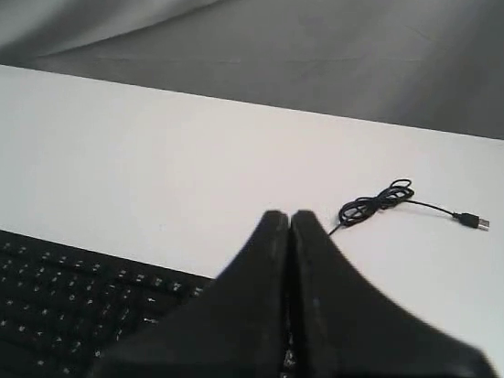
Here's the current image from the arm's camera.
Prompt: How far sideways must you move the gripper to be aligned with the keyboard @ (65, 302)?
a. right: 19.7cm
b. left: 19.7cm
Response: b

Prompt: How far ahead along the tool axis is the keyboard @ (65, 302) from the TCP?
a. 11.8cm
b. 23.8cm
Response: b

